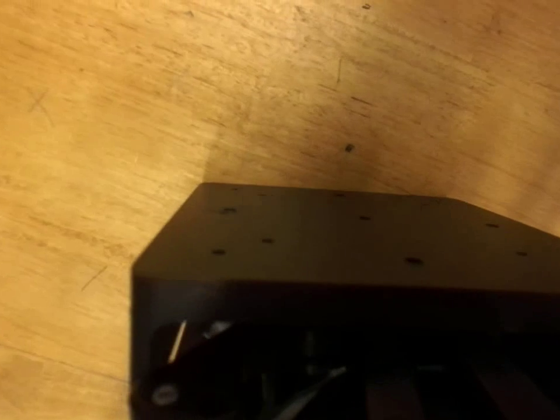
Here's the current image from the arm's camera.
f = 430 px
**Question:** How much is the distance from the point at (x=468, y=287) to the point at (x=480, y=87)?
A. 8.0 centimetres
B. 24.0 centimetres
C. 11.5 centimetres
D. 16.6 centimetres
**Answer:** D

**Question:** So how far away from us is the point at (x=62, y=202) in this picture?
A. 43.7 centimetres
B. 21.8 centimetres
**Answer:** B

**Question:** Give me the depth of the point at (x=298, y=41).
A. 20.8 centimetres
B. 11.6 centimetres
**Answer:** A

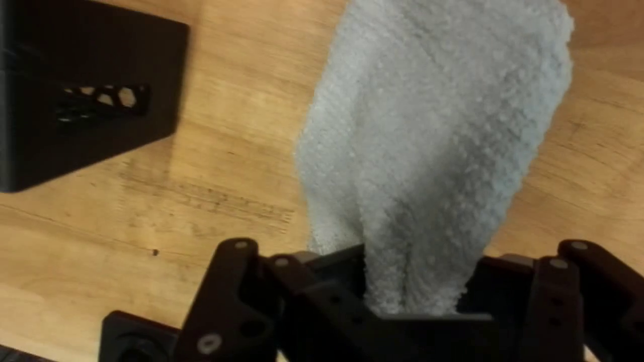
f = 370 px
**Question:** How much is the distance from the point at (x=564, y=192) to the point at (x=72, y=216)?
A. 22.3 centimetres
B. 65.2 centimetres
C. 38.2 centimetres
**Answer:** C

**Question:** So how far away from us is the point at (x=593, y=32) in this picture?
A. 102.7 centimetres
B. 218.2 centimetres
C. 22.7 centimetres
D. 48.3 centimetres
**Answer:** C

**Question:** Give me the depth of the point at (x=6, y=236).
A. 113.8 centimetres
B. 60.2 centimetres
C. 31.8 centimetres
**Answer:** C

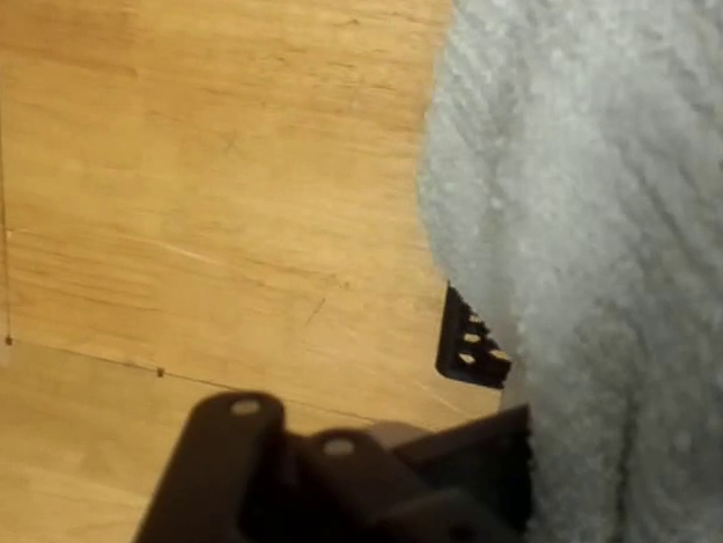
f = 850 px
**Question:** How much is the distance from the point at (x=135, y=252) to the point at (x=108, y=372)?
A. 13.2 centimetres
B. 44.5 centimetres
C. 7.2 centimetres
D. 24.3 centimetres
**Answer:** C

**Question:** So how far away from us is the point at (x=54, y=7) in this picture?
A. 27.7 centimetres
B. 40.8 centimetres
**Answer:** B

**Question:** Give me the depth of the point at (x=135, y=252).
A. 43.9 centimetres
B. 89.5 centimetres
**Answer:** A

